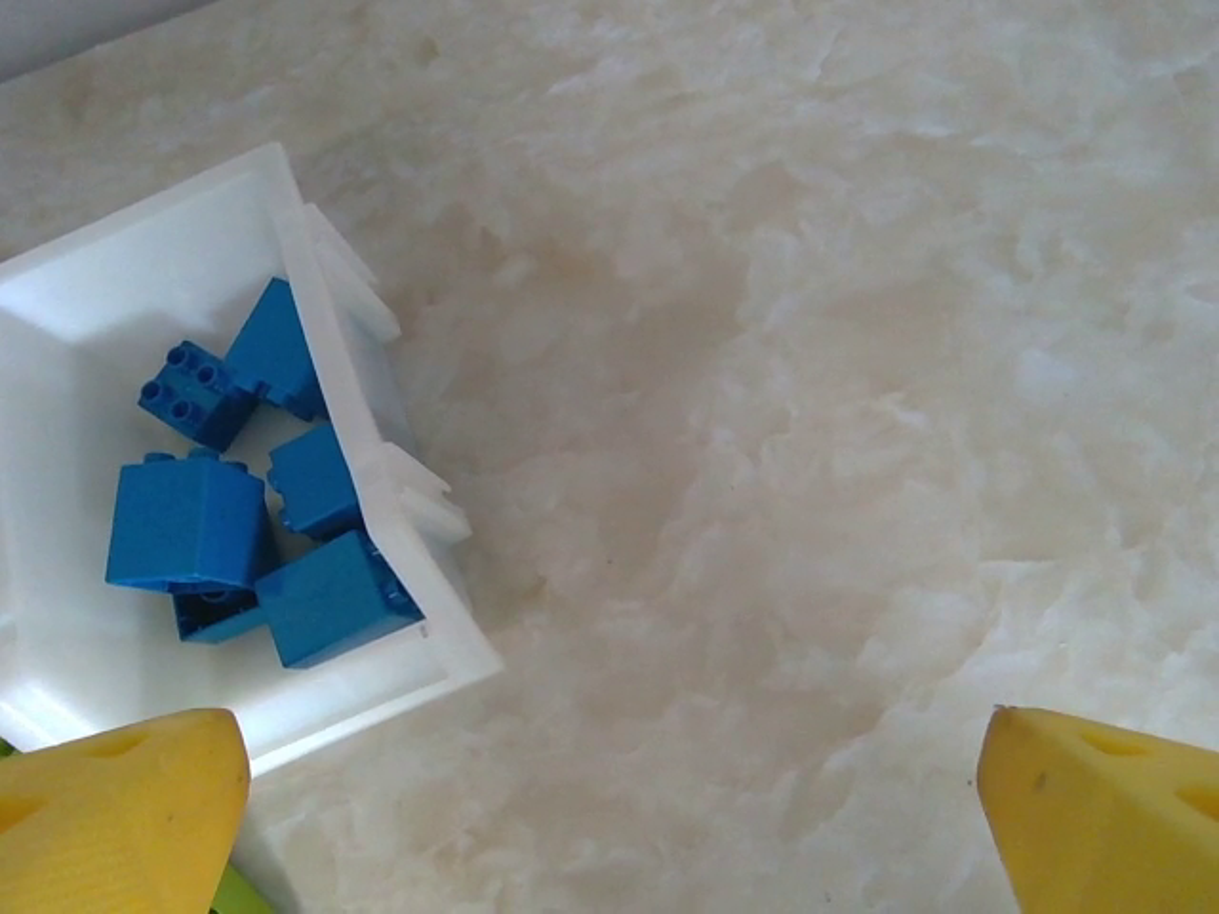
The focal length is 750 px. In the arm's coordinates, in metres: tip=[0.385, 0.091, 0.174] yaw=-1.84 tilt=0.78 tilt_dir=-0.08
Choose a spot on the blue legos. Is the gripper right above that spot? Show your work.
Blue legos: pixel (210, 526)
Where the gripper would land: (704, 724)
Offset right in the picture ≈ -0.147 m
Offset up in the picture ≈ 0.060 m
Picture right, in the arm's axes = (cos(yaw), sin(yaw)) = (cos(-1.84), sin(-1.84)) = (-0.266, -0.964)
Picture up, in the arm's axes = (-sin(yaw), cos(yaw)) = (0.964, -0.266)
Move = offset right * picture right + offset up * picture up = -0.147 * (-0.266, -0.964) + 0.060 * (0.964, -0.266) = (0.097, 0.126) m
New position = tip + move = (0.385, 0.091) + (0.097, 0.126) = (0.482, 0.217) m
Length of the move = sqrt(0.097^2 + 0.126^2) = 0.159 m
Lined up (within 0.02 m)? 0.159 >= 0.02, so no
